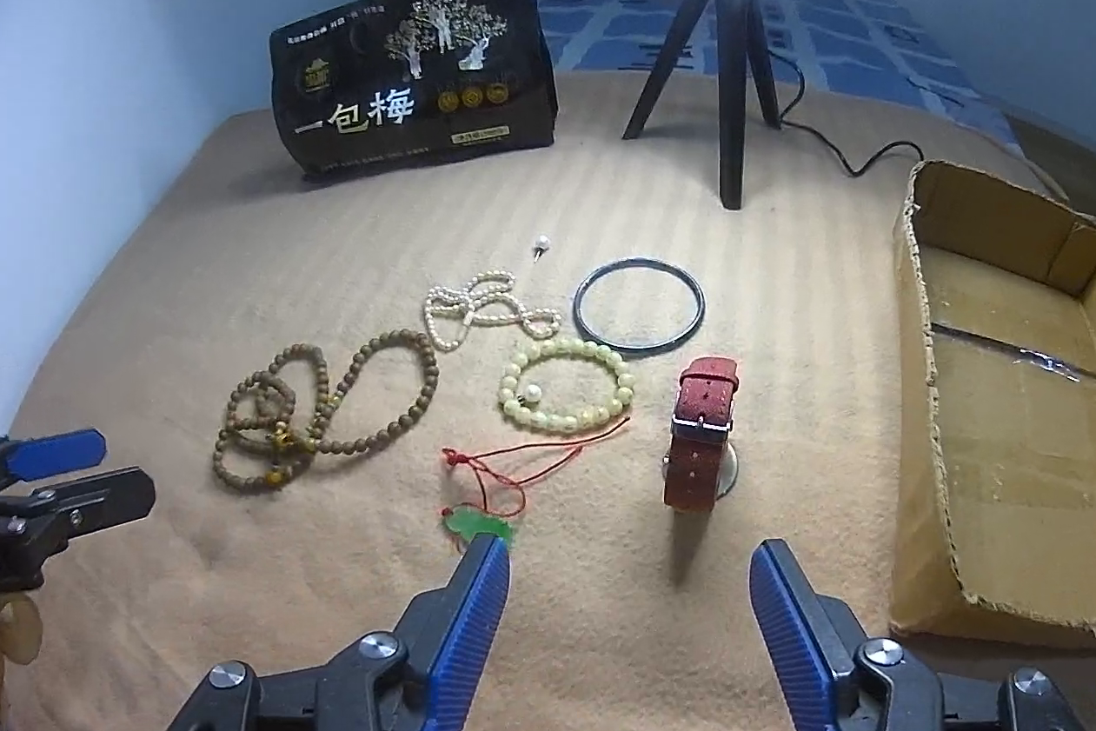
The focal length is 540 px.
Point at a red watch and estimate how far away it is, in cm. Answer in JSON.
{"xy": [703, 417], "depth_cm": 18.2}
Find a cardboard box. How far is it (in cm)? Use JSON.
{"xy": [1055, 473], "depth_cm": 20.8}
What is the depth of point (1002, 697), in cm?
6.1
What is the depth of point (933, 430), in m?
0.163
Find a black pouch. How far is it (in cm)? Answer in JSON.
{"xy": [433, 72], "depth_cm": 33.7}
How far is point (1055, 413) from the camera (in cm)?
22.6
